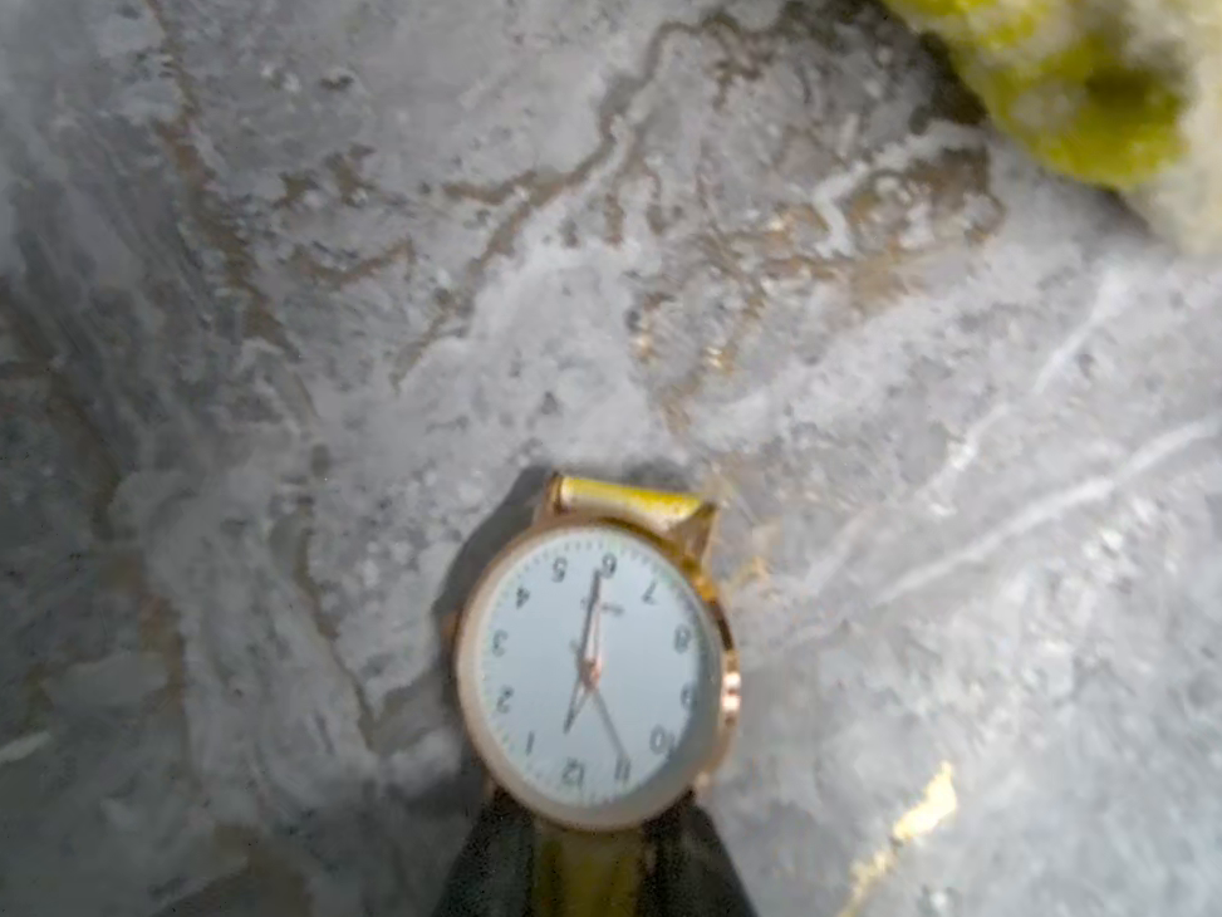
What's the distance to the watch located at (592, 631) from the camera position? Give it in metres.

Along the camera's viewing axis, the watch located at (592, 631) is 0.088 metres out.

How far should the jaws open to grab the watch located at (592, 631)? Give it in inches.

The watch located at (592, 631) is roughly 1.2 inches across.

